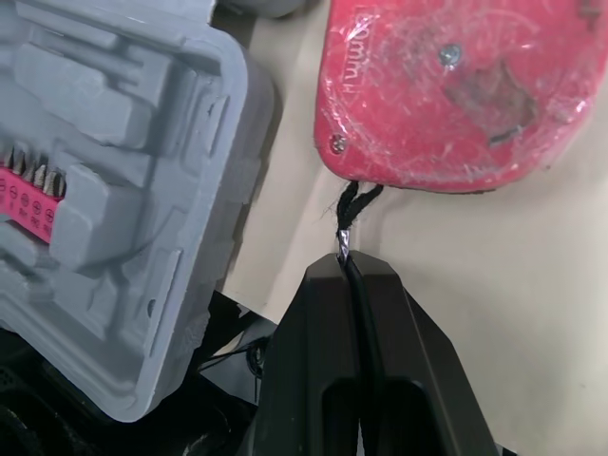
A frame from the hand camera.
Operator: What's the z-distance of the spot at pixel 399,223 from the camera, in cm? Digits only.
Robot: 9.4
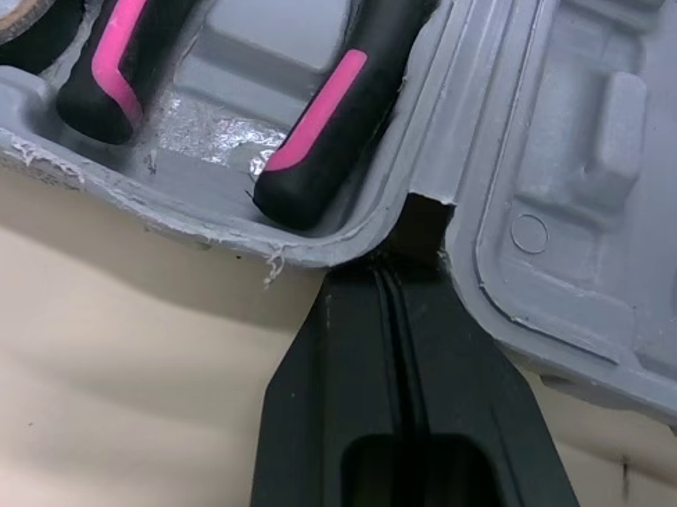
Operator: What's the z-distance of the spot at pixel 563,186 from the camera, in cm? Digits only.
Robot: 9.9
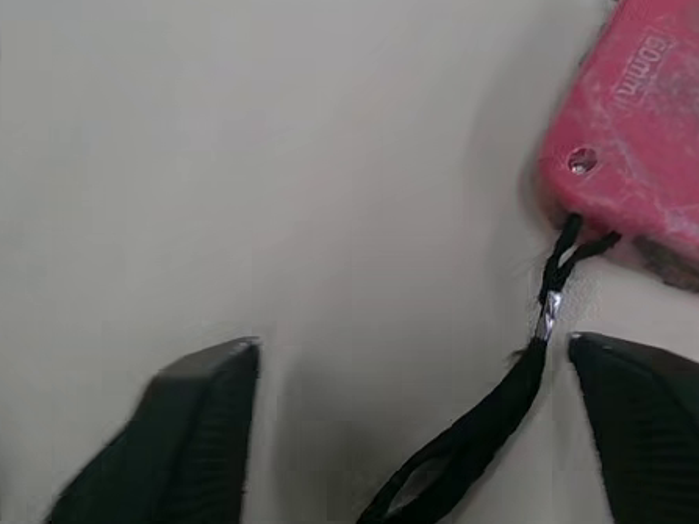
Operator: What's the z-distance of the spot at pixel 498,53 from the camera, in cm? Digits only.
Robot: 13.8
